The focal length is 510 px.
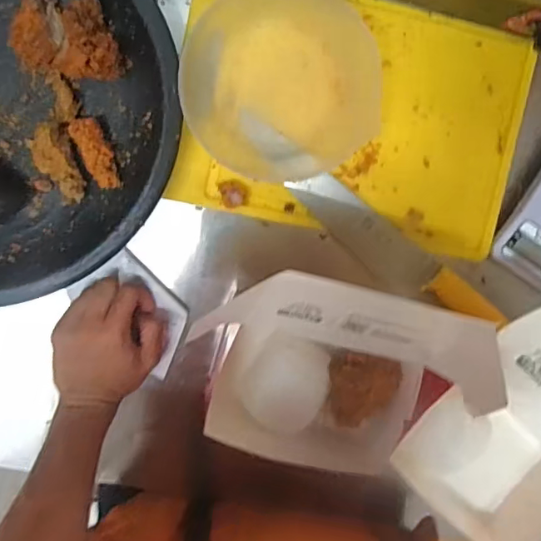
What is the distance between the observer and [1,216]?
17.74 inches

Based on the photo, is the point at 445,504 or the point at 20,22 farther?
the point at 445,504

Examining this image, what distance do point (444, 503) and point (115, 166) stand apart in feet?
1.518

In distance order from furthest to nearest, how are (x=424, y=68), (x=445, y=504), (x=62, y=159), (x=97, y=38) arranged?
(x=445, y=504), (x=424, y=68), (x=62, y=159), (x=97, y=38)

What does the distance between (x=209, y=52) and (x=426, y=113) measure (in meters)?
0.223

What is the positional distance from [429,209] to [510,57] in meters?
0.171

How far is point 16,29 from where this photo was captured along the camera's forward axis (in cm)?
40.9

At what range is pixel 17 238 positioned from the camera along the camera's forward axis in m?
0.460

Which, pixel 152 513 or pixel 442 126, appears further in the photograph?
pixel 152 513

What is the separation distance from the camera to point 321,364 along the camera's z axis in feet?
1.745

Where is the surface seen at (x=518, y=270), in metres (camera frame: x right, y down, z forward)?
(0.256, -0.004, 0.542)

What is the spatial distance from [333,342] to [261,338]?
71mm

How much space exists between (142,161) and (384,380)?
12.39 inches

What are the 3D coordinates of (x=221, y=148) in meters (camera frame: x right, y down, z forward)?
(-0.046, -0.117, 0.471)

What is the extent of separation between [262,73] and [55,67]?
0.607 feet

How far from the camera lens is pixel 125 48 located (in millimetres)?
423

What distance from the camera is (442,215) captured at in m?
0.522

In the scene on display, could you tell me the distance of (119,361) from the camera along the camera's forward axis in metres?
0.497

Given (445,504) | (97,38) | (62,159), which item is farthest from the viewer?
(445,504)

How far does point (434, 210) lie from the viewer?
520 mm

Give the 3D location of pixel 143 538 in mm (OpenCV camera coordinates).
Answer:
(-119, 241, 539)

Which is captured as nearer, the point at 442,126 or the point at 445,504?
the point at 442,126

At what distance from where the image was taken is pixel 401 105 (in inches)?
19.13
